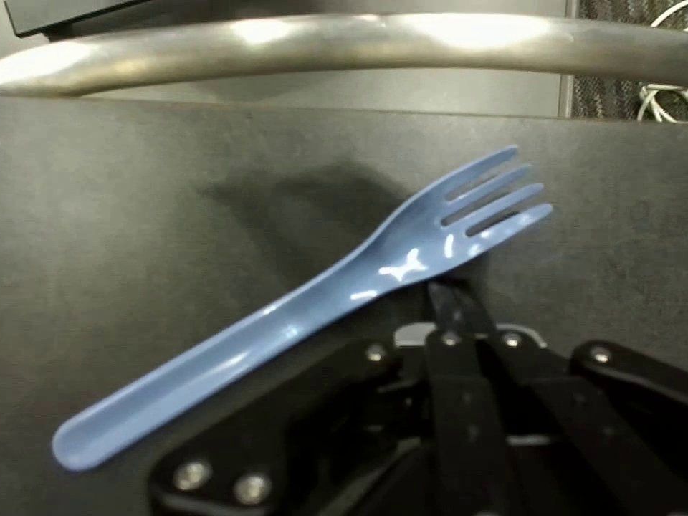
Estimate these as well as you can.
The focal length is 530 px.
Find the distance between the spot at pixel [605, 379] and the camera. Tell me briefly.

11.2 centimeters from the camera.

distance from camera to the four-tined blue fork at [299, 315]? Answer in a sentence.

I'd estimate 16.9 centimeters.

Measure the spot at pixel [605, 379] to the four-tined blue fork at [299, 315], straight line. Answer in a sentence.

I get 9.1 centimeters.

Give the depth of the spot at pixel [403, 178] relative to the camera. Tell me briefly.

17.0 centimeters or so.

